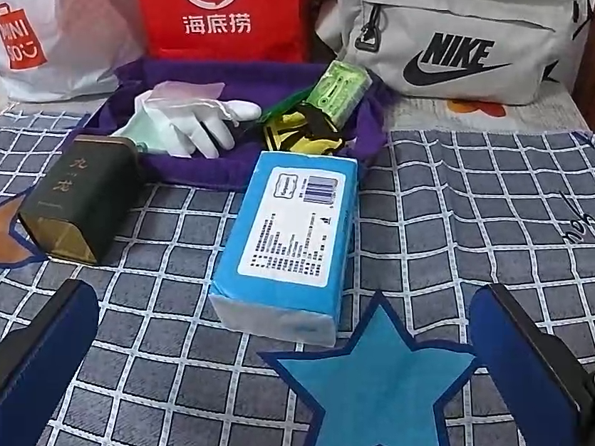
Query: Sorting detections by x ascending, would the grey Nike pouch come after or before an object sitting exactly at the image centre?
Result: after
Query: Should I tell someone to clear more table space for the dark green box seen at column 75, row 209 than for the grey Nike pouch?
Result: no
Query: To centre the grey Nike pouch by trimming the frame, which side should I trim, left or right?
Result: left
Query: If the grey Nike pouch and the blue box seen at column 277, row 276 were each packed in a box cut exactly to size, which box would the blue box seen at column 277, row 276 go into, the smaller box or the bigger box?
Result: the smaller box
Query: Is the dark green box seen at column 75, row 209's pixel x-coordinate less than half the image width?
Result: yes
